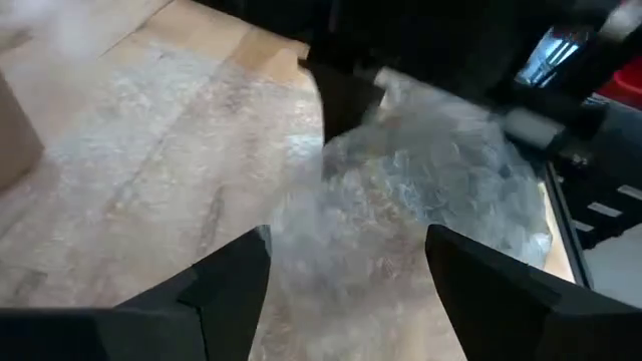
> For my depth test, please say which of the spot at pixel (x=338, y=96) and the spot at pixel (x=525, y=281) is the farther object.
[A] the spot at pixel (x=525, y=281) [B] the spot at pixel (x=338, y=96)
B
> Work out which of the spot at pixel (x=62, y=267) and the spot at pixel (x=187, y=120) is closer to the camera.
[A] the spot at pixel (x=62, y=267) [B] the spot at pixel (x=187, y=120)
A
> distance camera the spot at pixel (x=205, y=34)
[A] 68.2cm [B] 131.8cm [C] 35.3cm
C
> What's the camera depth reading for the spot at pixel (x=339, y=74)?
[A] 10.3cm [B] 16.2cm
B
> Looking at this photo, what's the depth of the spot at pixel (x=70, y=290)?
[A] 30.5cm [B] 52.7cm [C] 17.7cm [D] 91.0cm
C
